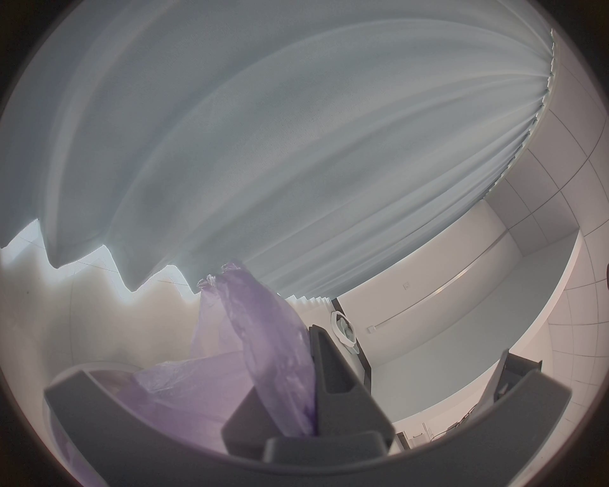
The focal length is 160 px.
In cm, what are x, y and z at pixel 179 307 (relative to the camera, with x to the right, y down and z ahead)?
(-41.7, 21.2, 44.7)

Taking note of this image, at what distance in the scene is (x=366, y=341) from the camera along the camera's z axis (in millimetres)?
1853

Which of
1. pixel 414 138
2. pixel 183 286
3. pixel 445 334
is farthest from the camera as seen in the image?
pixel 445 334

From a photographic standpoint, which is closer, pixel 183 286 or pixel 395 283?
pixel 183 286

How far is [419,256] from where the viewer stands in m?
1.836

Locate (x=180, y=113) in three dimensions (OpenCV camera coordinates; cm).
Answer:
(-17.0, -17.9, 15.4)

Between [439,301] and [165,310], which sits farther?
[439,301]

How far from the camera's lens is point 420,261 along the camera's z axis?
1.824 m

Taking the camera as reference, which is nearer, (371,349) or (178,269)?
(178,269)

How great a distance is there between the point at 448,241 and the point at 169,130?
2.588 meters

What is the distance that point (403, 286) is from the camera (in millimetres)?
1849

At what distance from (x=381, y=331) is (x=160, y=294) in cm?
223.7

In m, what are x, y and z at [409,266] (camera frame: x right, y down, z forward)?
(1.333, 0.284, 1.868)

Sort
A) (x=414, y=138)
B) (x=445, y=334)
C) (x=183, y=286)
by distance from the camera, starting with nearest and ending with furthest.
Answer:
(x=414, y=138) < (x=183, y=286) < (x=445, y=334)

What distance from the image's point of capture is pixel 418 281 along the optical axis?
1.788m

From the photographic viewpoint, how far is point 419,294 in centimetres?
175.0

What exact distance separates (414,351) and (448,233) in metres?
1.584

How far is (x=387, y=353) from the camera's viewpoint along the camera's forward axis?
5.649 feet

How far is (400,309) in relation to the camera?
71.21 inches

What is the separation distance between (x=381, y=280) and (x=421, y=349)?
1044mm

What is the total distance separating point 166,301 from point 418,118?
898 mm

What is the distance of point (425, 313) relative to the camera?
1.670 meters

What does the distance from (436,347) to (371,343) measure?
2.671 feet
